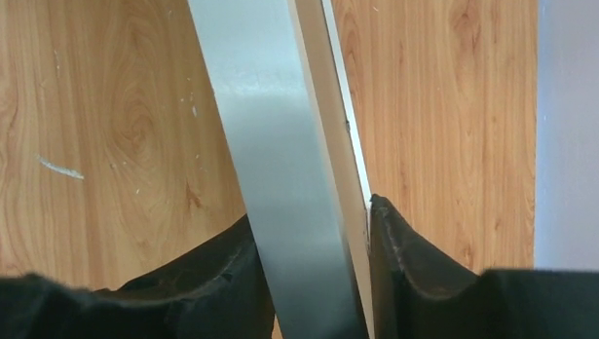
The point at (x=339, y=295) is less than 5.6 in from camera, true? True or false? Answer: True.
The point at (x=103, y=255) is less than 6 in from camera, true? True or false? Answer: False.
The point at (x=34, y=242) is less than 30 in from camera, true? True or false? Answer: True.
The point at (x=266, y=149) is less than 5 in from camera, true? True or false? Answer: True.
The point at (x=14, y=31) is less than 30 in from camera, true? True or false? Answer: True.
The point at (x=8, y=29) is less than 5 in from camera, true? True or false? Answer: False.
